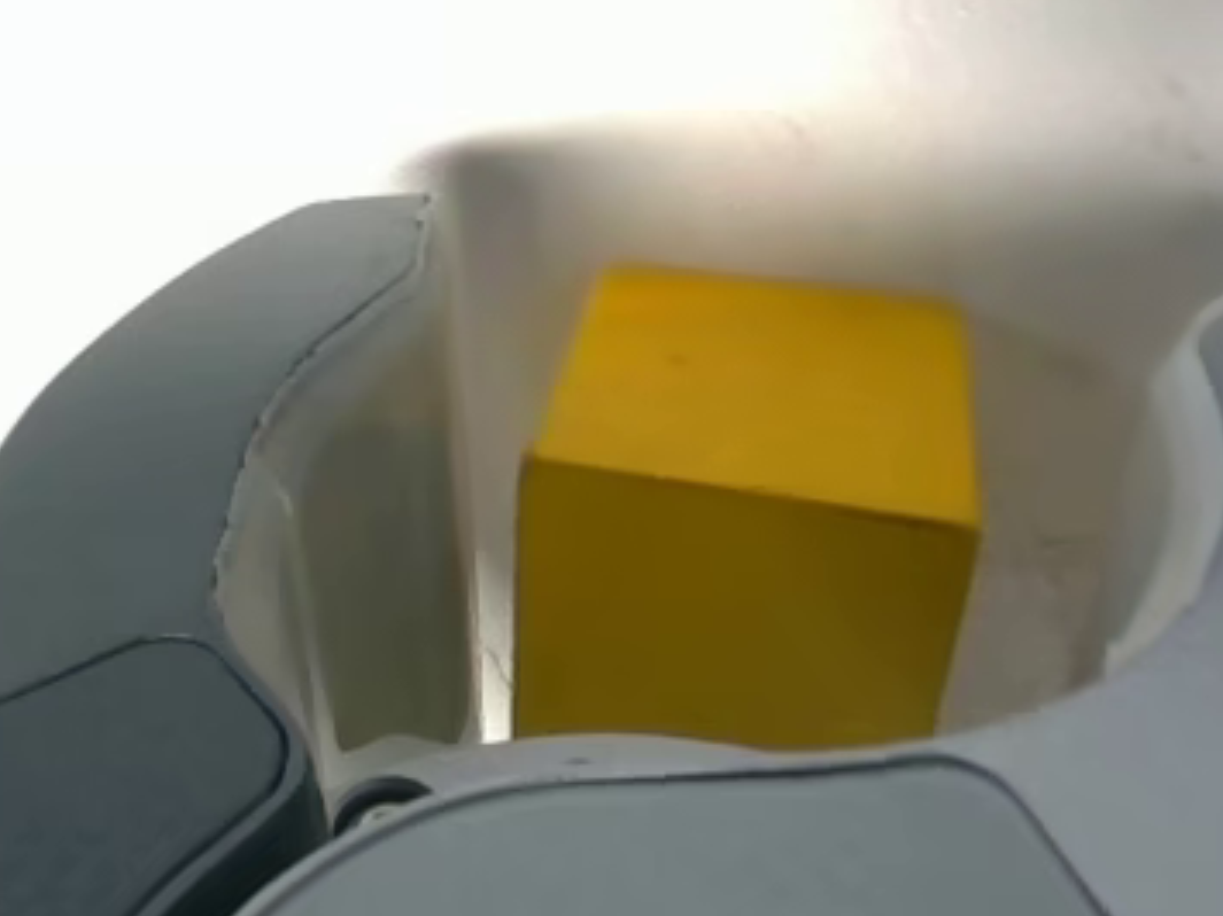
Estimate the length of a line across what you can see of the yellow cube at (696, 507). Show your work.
Real size ≈ 4.0 cm
Edge pixels: (520, 496), (977, 526)
Apparent size = sqrt((977 - 520)^2 + (526 - 496)^2) = 458 px
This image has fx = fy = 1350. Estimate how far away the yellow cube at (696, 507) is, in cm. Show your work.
Depth = focal length * real size / apparent size = 1350 * 4.0 / 458 = 11.8 cm
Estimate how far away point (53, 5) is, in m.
0.159
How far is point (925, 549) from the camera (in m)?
0.115
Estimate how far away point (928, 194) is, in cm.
14.0
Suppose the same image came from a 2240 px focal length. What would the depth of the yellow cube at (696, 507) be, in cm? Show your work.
Depth = focal length * real size / apparent size = 2240 * 4.0 / 458 = 19.6 cm
